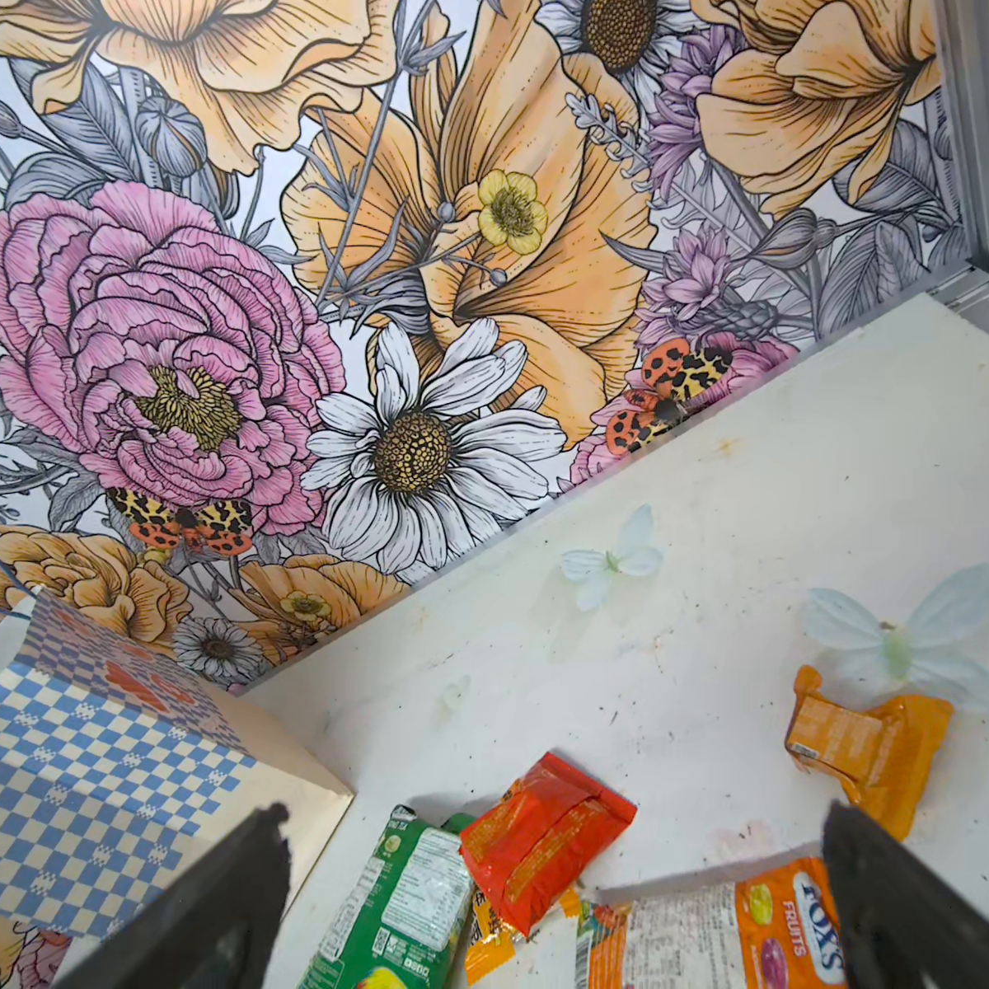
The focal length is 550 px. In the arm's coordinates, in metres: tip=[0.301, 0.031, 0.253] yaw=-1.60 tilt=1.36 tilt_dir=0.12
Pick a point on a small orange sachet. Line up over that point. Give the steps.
Small orange sachet: pixel (865, 755)
Spot straight below the gripper: below the picture
Error right in the picture ≈ 0.039 m
Error up in the picture ≈ 0.102 m
Picture right, in the arm's axes = (cos(yaw), sin(yaw)) = (cos(-1.60), sin(-1.60)) = (-0.029, -1.000)
Picture up, in the arm's axes = (-sin(yaw), cos(yaw)) = (1.000, -0.029)
Move = error right * picture right + error up * picture up = 0.039 * (-0.029, -1.000) + 0.102 * (1.000, -0.029) = (0.101, -0.042) m
Goal = tip + move = (0.301, 0.031) + (0.101, -0.042) = (0.402, -0.011) m
Length of the move = sqrt(0.101^2 + (-0.042)^2) = 0.109 m
Lined up before moving (within 0.02 m)? 0.109 >= 0.02, so no
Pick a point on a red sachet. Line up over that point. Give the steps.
Red sachet: pixel (538, 821)
Spot straight below the gripper: below the picture
Error right in the picture ≈ -0.149 m
Error up in the picture ≈ 0.108 m
Picture right, in the arm's axes = (cos(yaw), sin(yaw)) = (cos(-1.60), sin(-1.60)) = (-0.029, -1.000)
Picture up, in the arm's axes = (-sin(yaw), cos(yaw)) = (1.000, -0.029)
Move = error right * picture right + error up * picture up = -0.149 * (-0.029, -1.000) + 0.108 * (1.000, -0.029) = (0.112, 0.146) m
Goal = tip + move = (0.301, 0.031) + (0.112, 0.146) = (0.413, 0.177) m
Length of the move = sqrt(0.112^2 + 0.146^2) = 0.184 m
Lined up before moving (within 0.02 m)? 0.184 >= 0.02, so no
